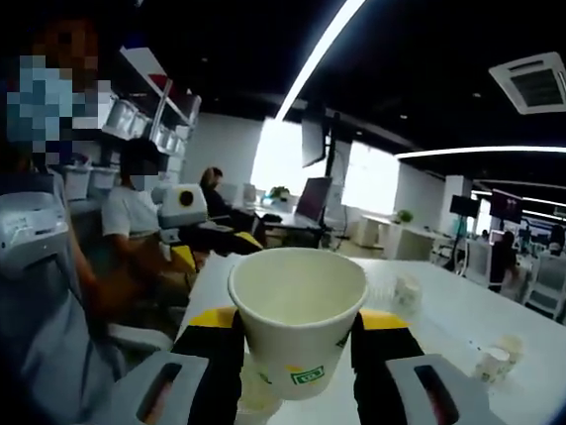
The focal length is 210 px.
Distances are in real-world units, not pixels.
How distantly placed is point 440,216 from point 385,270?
6.44 m

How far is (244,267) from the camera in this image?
0.369ft

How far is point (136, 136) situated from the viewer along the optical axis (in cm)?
156.8

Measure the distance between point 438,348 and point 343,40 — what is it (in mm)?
2861

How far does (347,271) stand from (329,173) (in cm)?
99.9

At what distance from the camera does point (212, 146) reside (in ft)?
15.39

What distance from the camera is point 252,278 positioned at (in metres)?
0.12

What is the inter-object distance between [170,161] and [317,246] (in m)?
3.37

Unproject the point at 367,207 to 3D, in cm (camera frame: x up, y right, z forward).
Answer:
(14.2, 230.7, 541.5)

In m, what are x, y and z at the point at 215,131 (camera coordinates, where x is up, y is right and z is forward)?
(1.975, -1.666, 4.668)

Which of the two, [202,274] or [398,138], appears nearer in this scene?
[202,274]

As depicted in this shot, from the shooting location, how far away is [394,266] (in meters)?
0.86

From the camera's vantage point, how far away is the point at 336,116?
106.7cm

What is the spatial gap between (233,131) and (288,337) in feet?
17.15

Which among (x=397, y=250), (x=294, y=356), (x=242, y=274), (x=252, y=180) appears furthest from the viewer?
(x=252, y=180)

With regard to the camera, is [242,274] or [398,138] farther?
[398,138]

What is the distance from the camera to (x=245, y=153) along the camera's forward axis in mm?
4838

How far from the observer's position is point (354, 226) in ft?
17.63

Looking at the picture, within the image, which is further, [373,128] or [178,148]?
[373,128]

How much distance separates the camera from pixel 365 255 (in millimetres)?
4159

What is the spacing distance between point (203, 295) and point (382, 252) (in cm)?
482.7

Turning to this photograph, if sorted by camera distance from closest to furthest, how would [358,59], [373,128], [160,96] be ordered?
[160,96] → [358,59] → [373,128]

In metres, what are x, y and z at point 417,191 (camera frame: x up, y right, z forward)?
(0.661, 4.117, 5.506)
